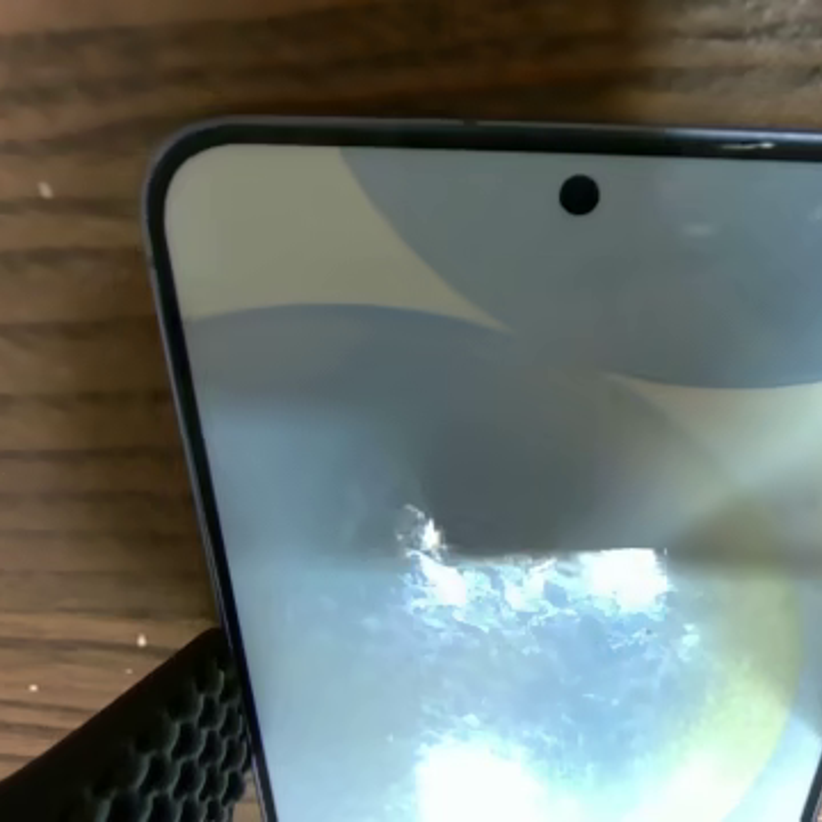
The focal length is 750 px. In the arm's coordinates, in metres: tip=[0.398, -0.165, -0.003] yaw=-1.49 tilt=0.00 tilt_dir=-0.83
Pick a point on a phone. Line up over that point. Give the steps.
Phone: pixel (569, 352)
Where the gripper would land: (515, 674)
Error right in the picture ~ 0.004 m
Error up in the picture ~ 0.047 m
Picture right, in the arm's axes = (cos(yaw), sin(yaw)) = (cos(-1.49), sin(-1.49)) = (0.081, -0.997)
Picture up, in the arm's axes = (-sin(yaw), cos(yaw)) = (0.997, 0.081)
Move = error right * picture right + error up * picture up = 0.004 * (0.081, -0.997) + 0.047 * (0.997, 0.081) = (0.047, 0.000) m
Target = tip + move = (0.398, -0.165) + (0.047, 0.000) = (0.445, -0.165) m
Distance to move = sqrt(0.047**2 + 0.000**2) = 0.047 m
Lined up before the move (within 0.02 m)? 0.047 >= 0.02, so no
